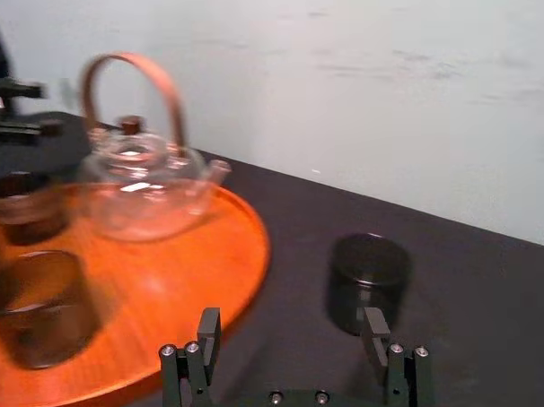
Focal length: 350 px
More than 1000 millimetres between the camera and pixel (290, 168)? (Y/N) N
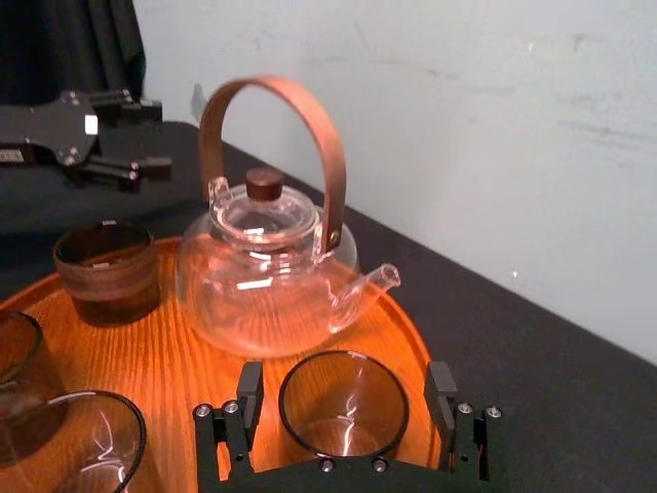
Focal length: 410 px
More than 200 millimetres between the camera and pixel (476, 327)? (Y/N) Y
